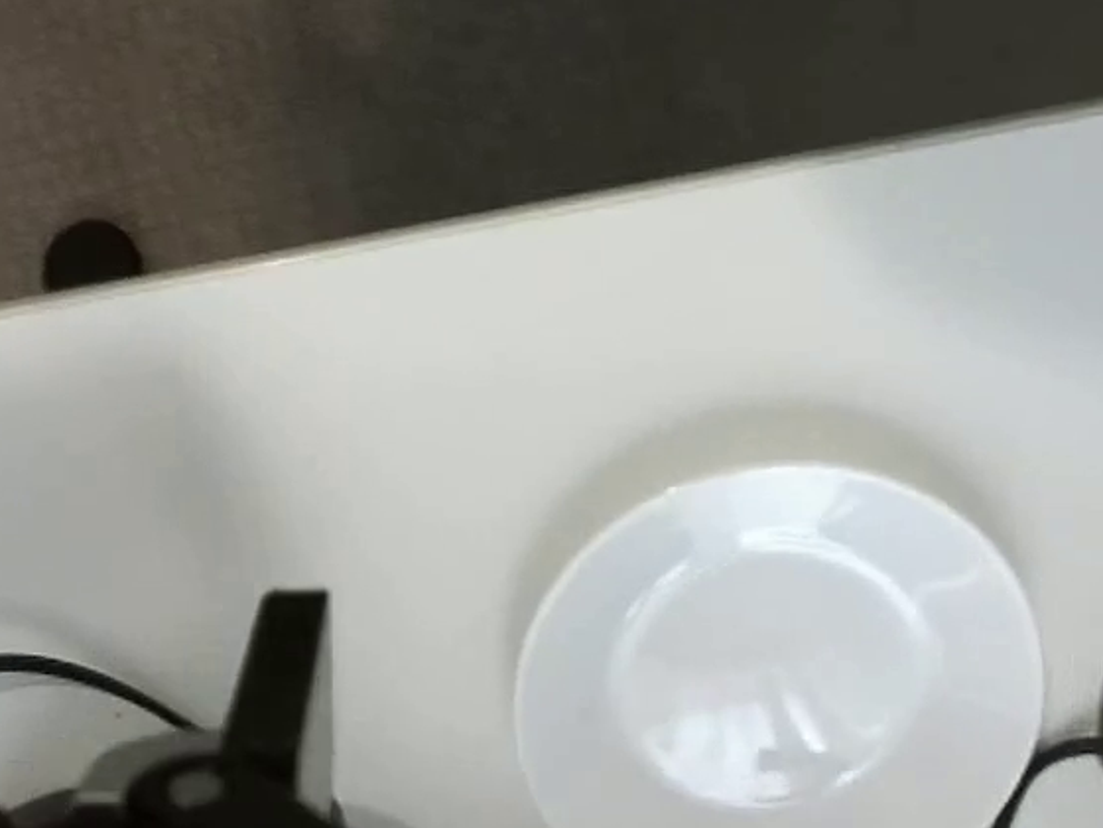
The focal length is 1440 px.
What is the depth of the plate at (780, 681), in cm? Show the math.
True span: about 16.6 cm
Edge pixels: (517, 710), (1042, 683)
Apparent span = sqrt((1042 - 517)^2 + (710 - 683)^2) = 526 px
Distance = focal length * true span / apparent span = 1440 * 16.6 / 526 = 45.4 cm
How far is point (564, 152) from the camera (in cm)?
111.7
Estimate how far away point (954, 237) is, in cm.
43.0
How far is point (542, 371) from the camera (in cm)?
44.9
